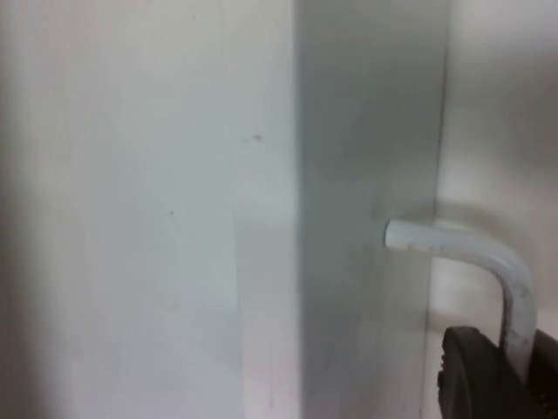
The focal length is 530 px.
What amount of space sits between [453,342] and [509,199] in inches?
1.43

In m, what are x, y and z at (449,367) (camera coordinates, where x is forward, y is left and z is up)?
(0.114, -0.035, -0.031)

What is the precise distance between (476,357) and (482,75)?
2.43 inches

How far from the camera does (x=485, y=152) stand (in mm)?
124

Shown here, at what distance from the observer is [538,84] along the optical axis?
0.114 m

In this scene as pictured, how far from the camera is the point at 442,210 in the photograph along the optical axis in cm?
13.3

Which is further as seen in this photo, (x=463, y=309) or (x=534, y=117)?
(x=463, y=309)

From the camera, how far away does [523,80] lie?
11.6 centimetres

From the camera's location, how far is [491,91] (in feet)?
0.394

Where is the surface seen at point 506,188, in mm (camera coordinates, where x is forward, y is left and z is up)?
(123, -51, 7)

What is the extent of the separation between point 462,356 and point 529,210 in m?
0.040

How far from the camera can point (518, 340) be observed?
11.0 cm

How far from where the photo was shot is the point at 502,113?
0.120 meters

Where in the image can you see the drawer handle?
(487,263)

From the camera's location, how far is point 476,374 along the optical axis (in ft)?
0.312

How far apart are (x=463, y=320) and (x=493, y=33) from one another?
69mm

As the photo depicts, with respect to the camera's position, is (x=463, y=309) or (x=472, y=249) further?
(x=463, y=309)
